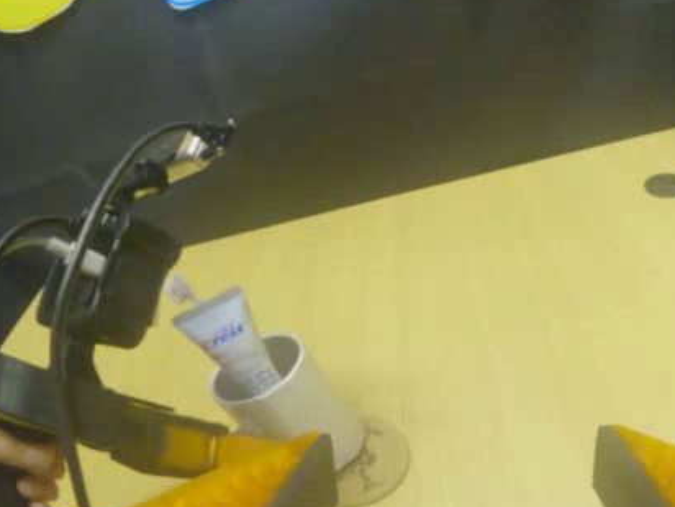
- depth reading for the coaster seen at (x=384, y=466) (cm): 35
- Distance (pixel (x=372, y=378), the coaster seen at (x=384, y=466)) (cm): 11
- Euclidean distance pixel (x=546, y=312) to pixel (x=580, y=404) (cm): 11
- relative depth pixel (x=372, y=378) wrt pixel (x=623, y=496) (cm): 33
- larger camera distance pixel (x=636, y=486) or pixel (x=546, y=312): pixel (x=546, y=312)
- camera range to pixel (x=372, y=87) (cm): 63
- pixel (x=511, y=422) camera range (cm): 34
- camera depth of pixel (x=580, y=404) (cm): 33
